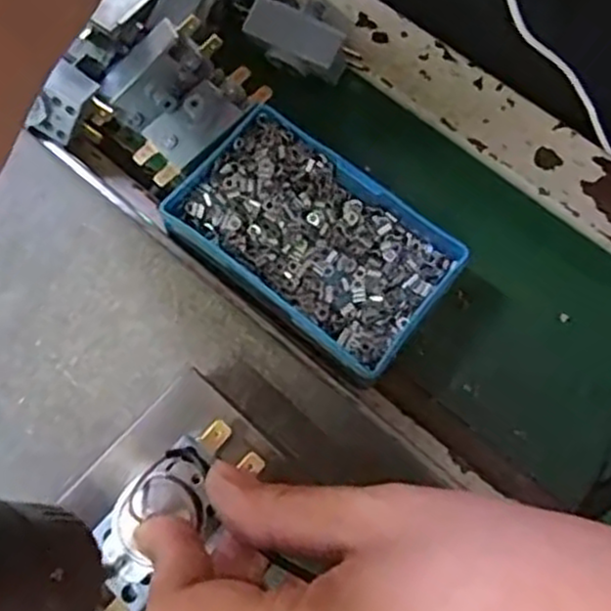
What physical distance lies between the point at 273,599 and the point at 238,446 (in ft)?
0.27

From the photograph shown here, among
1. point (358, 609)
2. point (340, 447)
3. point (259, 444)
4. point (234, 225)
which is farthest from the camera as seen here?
point (234, 225)

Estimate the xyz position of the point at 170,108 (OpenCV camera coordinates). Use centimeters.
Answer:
(-6.0, -8.8, 32.5)

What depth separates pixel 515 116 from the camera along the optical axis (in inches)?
13.42

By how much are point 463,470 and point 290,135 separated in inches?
6.26

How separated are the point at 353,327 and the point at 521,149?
0.12m

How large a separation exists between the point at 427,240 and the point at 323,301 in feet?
0.17

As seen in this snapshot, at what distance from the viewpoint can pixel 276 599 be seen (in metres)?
0.17

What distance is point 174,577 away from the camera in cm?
19.1

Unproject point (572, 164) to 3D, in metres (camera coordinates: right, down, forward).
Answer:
(0.122, -0.064, 0.334)

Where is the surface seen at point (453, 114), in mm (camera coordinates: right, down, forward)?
(70, -90, 342)

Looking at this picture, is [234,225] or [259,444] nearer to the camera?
[259,444]

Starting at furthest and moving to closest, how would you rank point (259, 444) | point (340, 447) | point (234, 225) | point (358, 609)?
point (234, 225)
point (340, 447)
point (259, 444)
point (358, 609)

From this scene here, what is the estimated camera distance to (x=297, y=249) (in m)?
0.33

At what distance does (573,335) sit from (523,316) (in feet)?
0.07

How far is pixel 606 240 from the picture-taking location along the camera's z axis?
0.32 m

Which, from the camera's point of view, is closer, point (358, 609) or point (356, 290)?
point (358, 609)

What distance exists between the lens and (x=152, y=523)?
21.6 centimetres

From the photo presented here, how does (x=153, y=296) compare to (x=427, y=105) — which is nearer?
(x=153, y=296)

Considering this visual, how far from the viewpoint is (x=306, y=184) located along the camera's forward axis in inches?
12.83

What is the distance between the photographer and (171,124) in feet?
1.06

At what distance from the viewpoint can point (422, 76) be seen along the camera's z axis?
0.35 metres

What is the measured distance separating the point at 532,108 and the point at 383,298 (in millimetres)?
119
